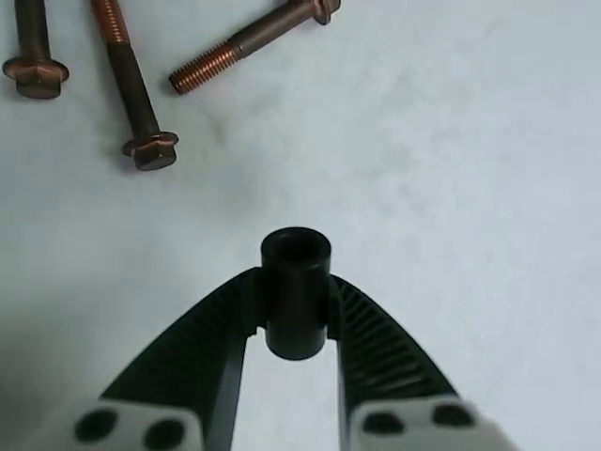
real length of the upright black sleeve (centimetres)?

Looks like 4.1 cm.

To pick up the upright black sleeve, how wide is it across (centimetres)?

2.1 cm wide.

